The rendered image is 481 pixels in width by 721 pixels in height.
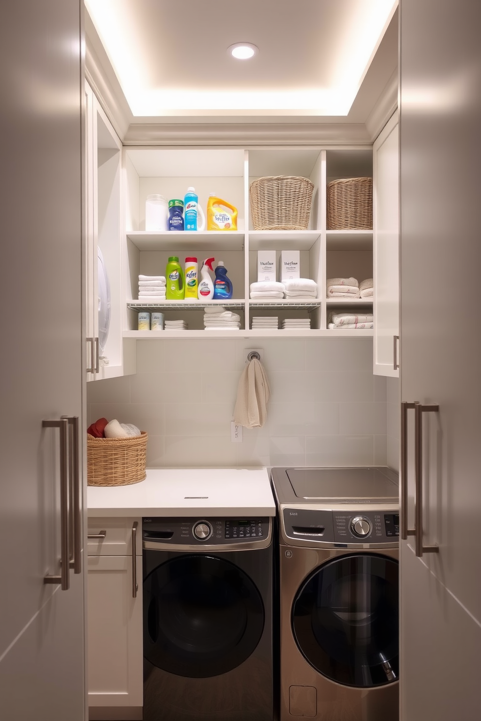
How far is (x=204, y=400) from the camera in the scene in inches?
96.0

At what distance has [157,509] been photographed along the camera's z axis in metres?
1.82

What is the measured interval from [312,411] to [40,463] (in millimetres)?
1781

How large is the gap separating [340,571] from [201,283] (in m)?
1.32

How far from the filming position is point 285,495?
6.49ft

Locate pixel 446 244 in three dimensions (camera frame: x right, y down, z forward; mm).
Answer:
(373, -210, 864)

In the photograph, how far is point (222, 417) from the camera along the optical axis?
8.02 feet

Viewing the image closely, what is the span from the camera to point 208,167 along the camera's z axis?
90.4 inches

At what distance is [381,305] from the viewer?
1.97 metres

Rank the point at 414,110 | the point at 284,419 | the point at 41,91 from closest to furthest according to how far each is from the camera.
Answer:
the point at 41,91 < the point at 414,110 < the point at 284,419

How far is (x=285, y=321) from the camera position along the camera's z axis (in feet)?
7.03

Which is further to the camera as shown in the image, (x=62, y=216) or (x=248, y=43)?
(x=248, y=43)

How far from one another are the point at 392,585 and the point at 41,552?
4.72 feet

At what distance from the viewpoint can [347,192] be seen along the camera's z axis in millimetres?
2100

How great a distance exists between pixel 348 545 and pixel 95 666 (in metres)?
1.08

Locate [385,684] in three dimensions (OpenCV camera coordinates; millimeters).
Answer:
(542, 1217, 1788)

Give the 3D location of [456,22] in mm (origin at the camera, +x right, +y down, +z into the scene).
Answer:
(369, -577, 812)

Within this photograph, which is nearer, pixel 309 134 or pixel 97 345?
pixel 97 345

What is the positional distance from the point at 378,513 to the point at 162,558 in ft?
2.78

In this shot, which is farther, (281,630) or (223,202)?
(223,202)

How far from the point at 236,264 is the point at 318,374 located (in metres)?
0.70

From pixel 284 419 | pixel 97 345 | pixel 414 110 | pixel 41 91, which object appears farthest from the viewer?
pixel 284 419

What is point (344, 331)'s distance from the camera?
2.07 m
